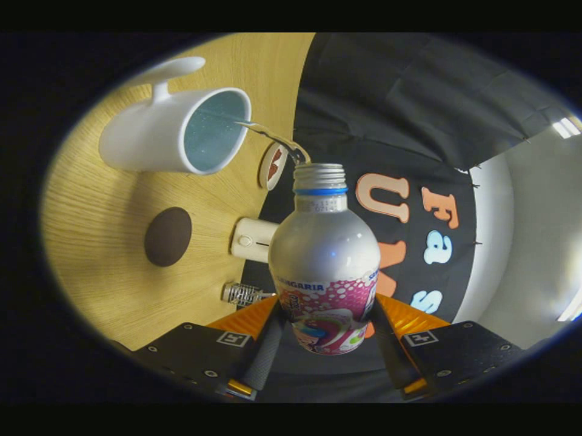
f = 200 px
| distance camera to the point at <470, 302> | 90.8 cm |
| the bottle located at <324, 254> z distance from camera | 8.9 cm |
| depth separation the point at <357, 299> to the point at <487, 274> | 82.3 cm |
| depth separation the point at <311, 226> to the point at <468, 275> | 68.1 cm |
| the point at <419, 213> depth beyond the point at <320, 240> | 75.5 cm |
